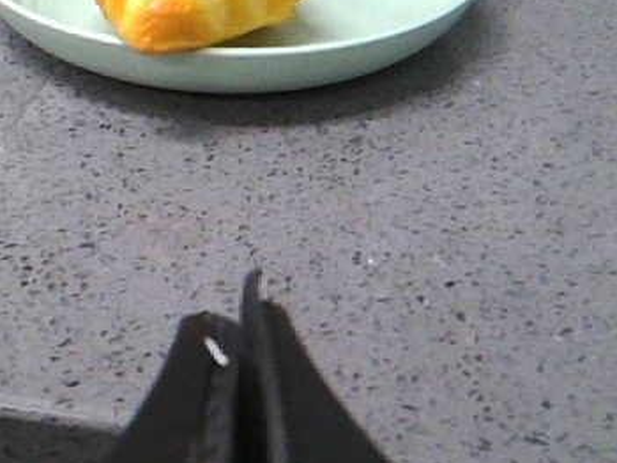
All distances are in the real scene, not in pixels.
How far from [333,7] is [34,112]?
130 mm

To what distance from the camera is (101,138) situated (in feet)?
0.870

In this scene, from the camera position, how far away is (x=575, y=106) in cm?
29.8

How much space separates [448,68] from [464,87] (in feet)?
0.046

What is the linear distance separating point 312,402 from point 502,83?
23.7 cm

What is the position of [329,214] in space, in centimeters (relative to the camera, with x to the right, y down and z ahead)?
(0.6, -0.5, 24.3)

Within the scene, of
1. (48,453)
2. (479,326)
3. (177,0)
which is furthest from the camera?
(177,0)

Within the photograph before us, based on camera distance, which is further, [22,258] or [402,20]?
[402,20]

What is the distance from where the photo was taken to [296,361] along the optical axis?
0.099m

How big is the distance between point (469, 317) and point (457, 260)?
21 mm

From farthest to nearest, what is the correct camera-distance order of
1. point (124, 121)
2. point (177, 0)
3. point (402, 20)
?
1. point (402, 20)
2. point (124, 121)
3. point (177, 0)

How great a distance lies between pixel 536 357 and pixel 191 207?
0.096m

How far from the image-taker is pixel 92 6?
1.088 ft

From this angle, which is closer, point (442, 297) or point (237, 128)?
point (442, 297)

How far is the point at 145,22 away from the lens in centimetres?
23.8

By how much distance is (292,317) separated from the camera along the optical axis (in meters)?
0.210

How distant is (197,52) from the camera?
25.3 cm

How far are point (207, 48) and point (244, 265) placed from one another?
0.236 feet

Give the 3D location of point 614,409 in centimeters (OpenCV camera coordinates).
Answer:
(6.3, 3.7, 19.7)

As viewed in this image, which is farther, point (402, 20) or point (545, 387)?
point (402, 20)

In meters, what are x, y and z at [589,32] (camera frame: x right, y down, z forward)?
(0.108, -0.078, 0.346)

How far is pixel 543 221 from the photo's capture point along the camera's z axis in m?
0.246

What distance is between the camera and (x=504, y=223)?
0.244 m
